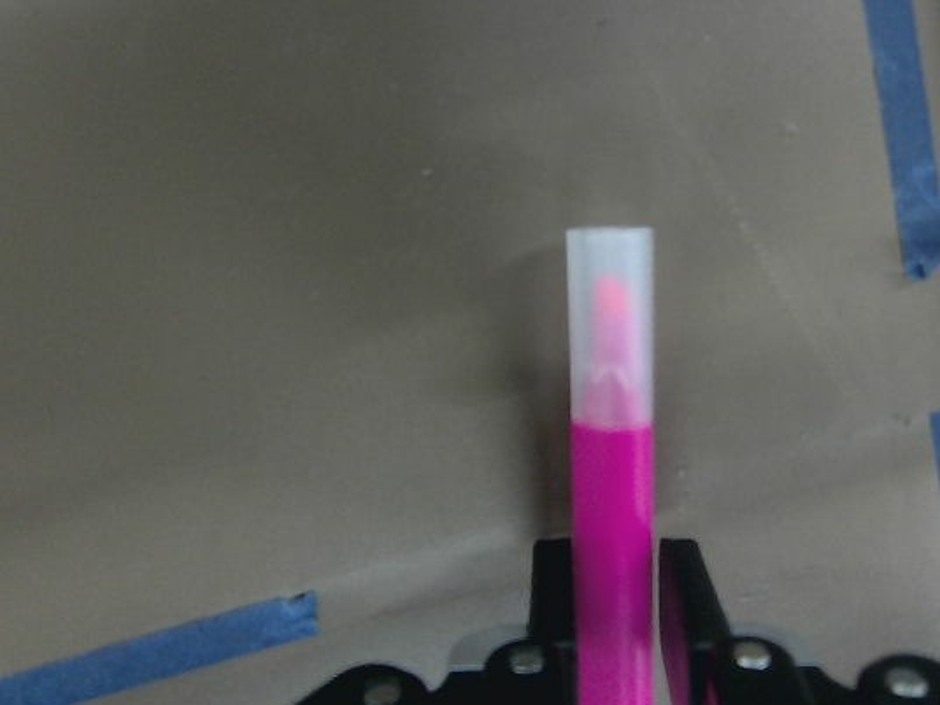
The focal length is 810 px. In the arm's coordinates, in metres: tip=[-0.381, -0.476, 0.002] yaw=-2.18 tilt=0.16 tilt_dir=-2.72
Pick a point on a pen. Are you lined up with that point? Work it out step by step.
Pen: pixel (611, 490)
Spot straight below the gripper: (614, 588)
Error right in the image ~ -0.004 m
Error up in the image ~ 0.024 m
Image right, in the arm's axes = (cos(yaw), sin(yaw)) = (cos(-2.18), sin(-2.18)) = (-0.572, -0.820)
Image up, in the arm's axes = (-sin(yaw), cos(yaw)) = (0.820, -0.572)
Move = error right * image right + error up * image up = -0.004 * (-0.572, -0.820) + 0.024 * (0.820, -0.572) = (0.022, -0.010) m
Target = tip + move = (-0.381, -0.476) + (0.022, -0.010) = (-0.359, -0.486) m
Length of the move = sqrt(0.022**2 + (-0.010)**2) = 0.024 m
Lined up (within 0.02 m)? 0.024 >= 0.02, so no
